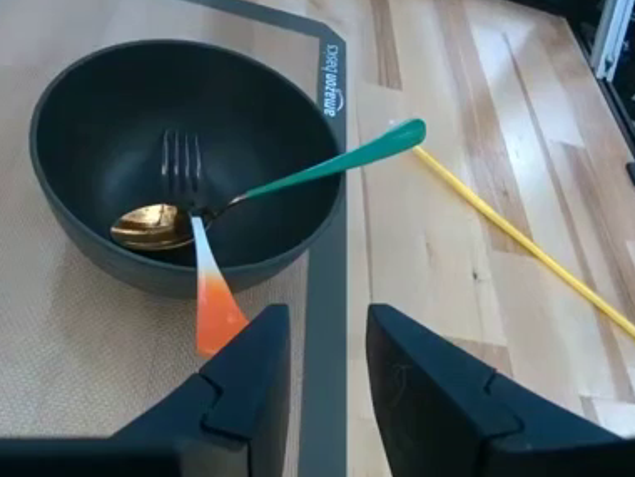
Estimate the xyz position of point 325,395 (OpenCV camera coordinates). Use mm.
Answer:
(4, 84, 290)

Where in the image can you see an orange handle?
(216, 308)

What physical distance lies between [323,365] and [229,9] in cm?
32.3

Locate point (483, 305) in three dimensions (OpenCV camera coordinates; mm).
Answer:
(108, 44, 362)

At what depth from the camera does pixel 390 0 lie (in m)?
0.56

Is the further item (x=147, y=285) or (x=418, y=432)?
(x=147, y=285)

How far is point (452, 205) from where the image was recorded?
407 millimetres

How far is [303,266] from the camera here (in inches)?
13.13

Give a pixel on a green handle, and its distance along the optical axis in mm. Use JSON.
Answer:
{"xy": [328, 166], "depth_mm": 278}

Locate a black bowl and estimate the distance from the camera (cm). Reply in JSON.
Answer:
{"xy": [72, 94], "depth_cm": 26.8}

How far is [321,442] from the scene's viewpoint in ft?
0.90

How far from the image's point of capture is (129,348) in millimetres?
269

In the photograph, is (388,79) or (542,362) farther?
(388,79)

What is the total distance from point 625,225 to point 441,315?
0.711 ft

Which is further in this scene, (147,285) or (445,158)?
(445,158)

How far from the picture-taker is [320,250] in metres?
0.34

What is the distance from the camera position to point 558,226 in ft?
1.41

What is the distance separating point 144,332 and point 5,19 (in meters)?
0.27

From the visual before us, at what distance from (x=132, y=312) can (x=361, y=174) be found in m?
0.19

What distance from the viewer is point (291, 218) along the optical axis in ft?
0.96
